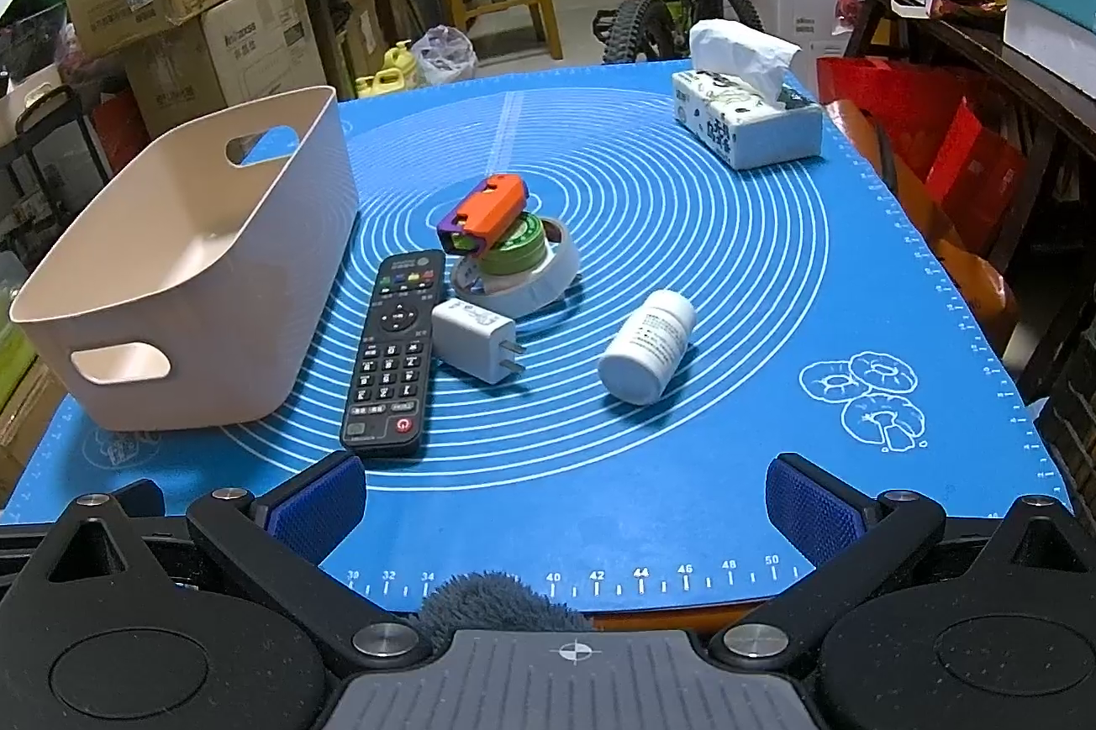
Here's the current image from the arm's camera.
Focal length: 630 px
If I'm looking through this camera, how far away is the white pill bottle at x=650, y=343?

About 0.32 meters

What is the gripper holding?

The gripper isn't holding anything.

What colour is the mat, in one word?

Blue

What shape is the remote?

Long, thin rectangle

